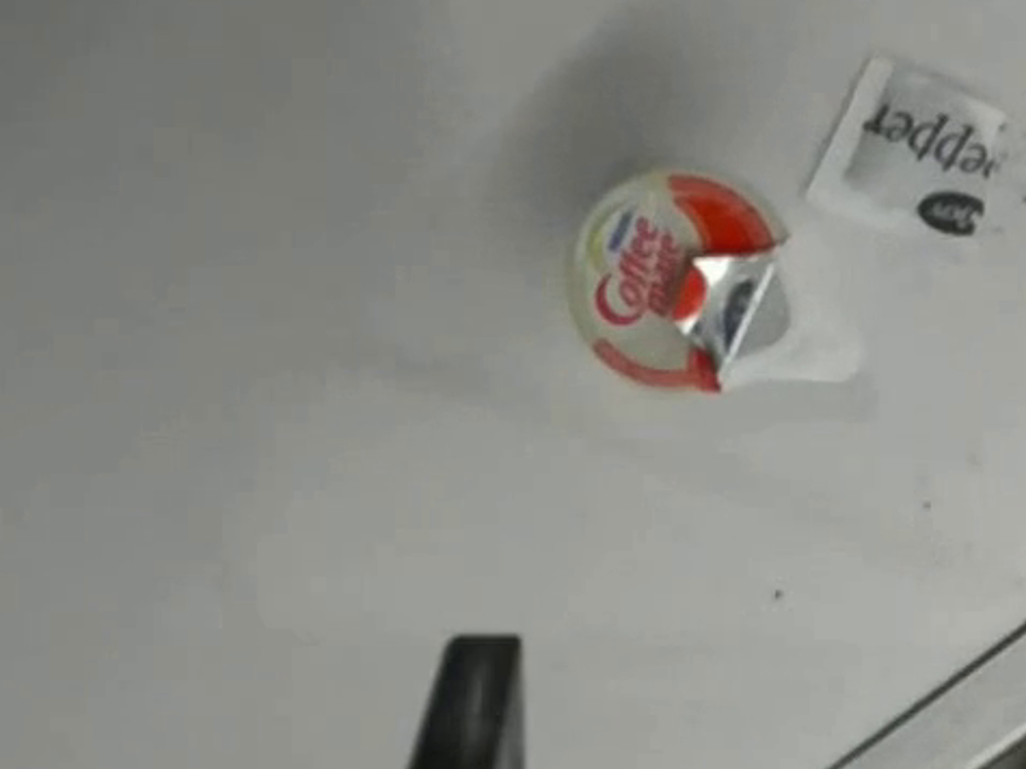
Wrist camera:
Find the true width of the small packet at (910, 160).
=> 28 mm
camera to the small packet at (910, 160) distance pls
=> 261 mm
